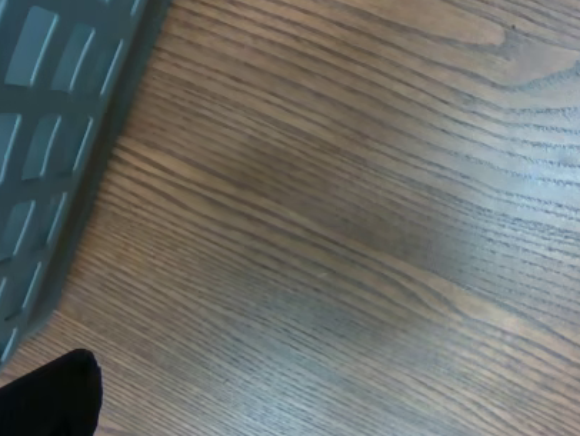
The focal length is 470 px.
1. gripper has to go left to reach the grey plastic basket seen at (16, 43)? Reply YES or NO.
YES
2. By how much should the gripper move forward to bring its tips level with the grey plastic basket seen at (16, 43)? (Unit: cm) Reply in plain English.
Ignoring sideways offset, the grey plastic basket seen at (16, 43) is ahead of the fingertips along the tool axis by 8.2 centimeters.
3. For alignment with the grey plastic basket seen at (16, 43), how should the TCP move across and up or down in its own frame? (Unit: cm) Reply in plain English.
To line the gripper up with the grey plastic basket seen at (16, 43) in its own frame, it should move 10.1 centimeters to the left and 5.6 centimeters up.
